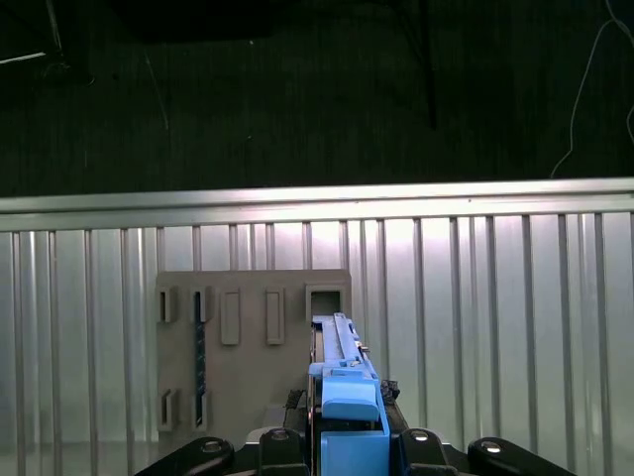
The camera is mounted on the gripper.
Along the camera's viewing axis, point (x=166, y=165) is 1.253 meters out.
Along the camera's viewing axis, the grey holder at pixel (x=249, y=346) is 0.407 meters out.
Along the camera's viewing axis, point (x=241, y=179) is 1.249 meters out.
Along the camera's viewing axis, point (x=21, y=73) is 1.265 meters out.
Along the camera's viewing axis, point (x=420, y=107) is 1.247 meters out.
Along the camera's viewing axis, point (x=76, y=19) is 1.267 meters out.
